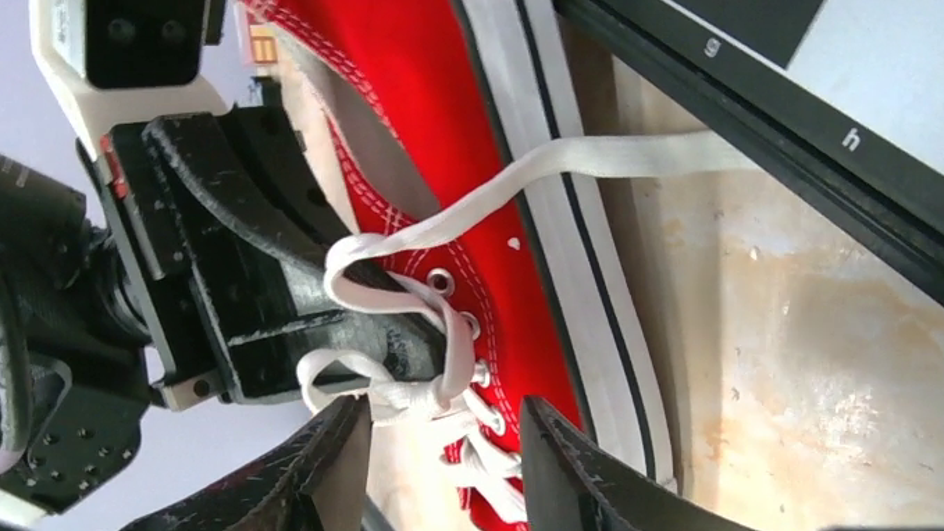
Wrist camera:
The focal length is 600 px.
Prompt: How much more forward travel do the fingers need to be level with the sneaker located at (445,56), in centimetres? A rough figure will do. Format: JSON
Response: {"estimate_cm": 7}

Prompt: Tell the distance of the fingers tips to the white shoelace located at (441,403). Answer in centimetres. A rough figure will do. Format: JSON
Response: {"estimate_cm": 3}

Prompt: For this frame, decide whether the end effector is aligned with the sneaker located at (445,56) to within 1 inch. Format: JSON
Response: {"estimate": false}

